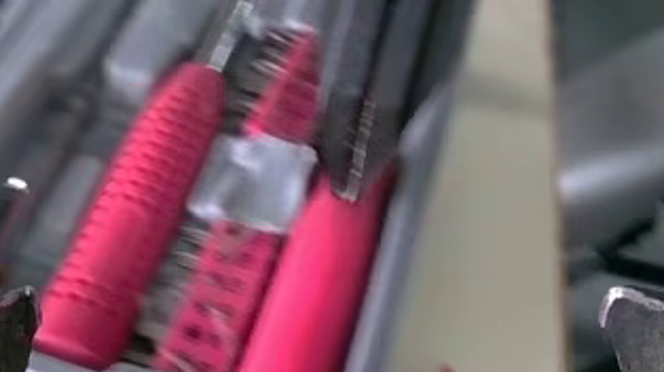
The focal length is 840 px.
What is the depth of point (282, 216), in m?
0.205
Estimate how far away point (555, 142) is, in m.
0.261
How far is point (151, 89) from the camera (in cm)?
22.7
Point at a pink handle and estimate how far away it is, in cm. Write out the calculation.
Pixel: (290, 368)
Endpoints: (274, 281), (358, 309)
Span in pixels = √((358 - 274)² + (309 - 281)²) = 89 px
Actual span ≈ 2.1 cm
Distance from the camera = focal length · actual span / span in pixels = 840 · 2.1 / 89 = 19.8 cm
